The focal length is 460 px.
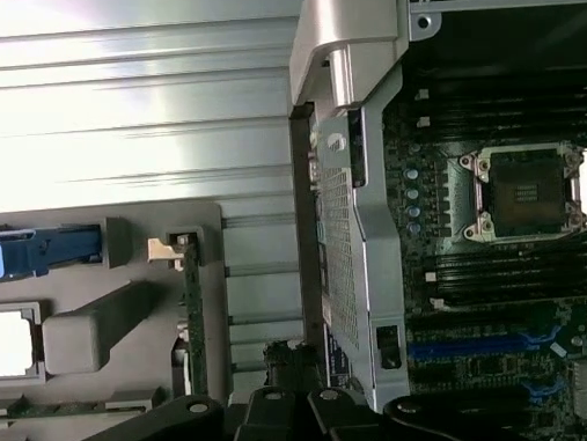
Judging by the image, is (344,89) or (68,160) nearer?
(344,89)

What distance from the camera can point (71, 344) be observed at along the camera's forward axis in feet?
0.72

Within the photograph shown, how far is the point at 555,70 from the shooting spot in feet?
1.19

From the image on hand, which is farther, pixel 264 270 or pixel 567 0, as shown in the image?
pixel 264 270

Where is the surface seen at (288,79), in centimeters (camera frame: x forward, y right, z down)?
(36.8, -0.4, -11.3)

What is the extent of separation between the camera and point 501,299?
1.123 ft

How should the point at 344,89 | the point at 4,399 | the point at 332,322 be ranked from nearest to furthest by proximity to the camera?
1. the point at 344,89
2. the point at 332,322
3. the point at 4,399

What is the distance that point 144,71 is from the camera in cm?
36.1

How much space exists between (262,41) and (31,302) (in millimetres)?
275

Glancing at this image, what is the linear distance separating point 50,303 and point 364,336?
26.7 cm

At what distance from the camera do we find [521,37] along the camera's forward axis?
10.62 inches

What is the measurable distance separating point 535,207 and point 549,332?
99 millimetres

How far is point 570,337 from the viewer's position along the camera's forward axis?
371 millimetres

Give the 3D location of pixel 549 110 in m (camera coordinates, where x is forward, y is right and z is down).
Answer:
(0.365, 0.198, -0.085)

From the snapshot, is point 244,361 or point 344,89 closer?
point 344,89

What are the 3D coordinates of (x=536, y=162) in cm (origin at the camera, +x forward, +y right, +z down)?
(36.5, 18.9, -4.5)

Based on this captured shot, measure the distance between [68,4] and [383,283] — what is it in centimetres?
33.4

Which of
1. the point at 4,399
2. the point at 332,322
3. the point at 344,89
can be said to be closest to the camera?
the point at 344,89

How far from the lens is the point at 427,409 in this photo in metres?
0.10

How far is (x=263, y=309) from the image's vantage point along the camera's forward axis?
37.1 cm

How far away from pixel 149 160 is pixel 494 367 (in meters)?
0.32

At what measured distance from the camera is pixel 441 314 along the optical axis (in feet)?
1.18

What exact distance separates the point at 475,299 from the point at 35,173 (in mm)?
361
